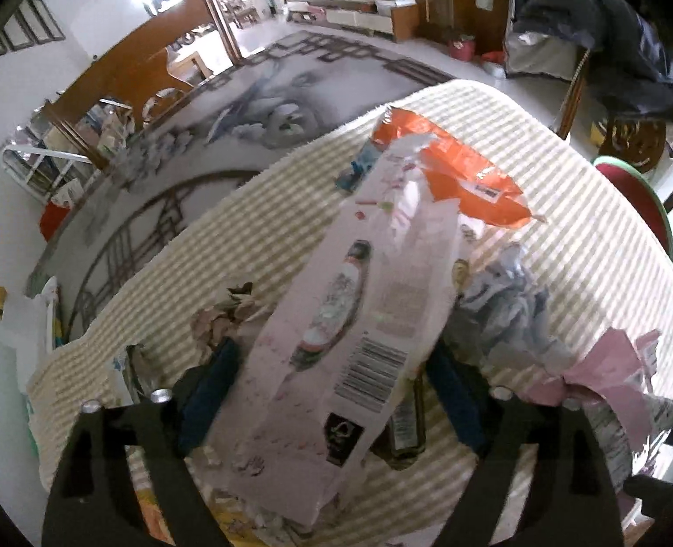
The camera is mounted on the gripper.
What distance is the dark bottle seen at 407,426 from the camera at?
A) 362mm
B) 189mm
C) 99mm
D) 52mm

C) 99mm

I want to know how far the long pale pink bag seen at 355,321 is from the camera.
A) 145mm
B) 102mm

B) 102mm

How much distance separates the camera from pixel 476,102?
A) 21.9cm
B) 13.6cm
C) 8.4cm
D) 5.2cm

A) 21.9cm

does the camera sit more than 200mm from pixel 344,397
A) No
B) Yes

A) No

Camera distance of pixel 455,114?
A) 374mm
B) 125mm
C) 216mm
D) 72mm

C) 216mm

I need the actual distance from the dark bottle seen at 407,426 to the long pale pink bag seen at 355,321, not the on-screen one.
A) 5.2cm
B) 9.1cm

A) 5.2cm

